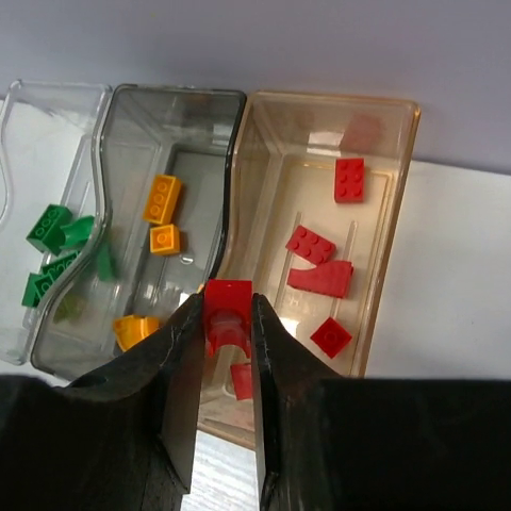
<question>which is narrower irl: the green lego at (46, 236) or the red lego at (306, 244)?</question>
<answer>The red lego</answer>
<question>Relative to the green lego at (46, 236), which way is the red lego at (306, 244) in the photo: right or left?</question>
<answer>Right</answer>
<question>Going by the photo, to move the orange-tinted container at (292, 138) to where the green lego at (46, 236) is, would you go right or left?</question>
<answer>Left</answer>
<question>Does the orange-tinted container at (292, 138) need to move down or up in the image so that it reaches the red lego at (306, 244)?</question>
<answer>Down</answer>
